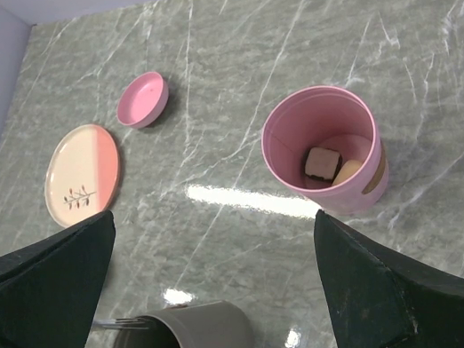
you're the gripper. is the pink cup less than 42 cm from your fingertips?
A) No
B) Yes
=> B
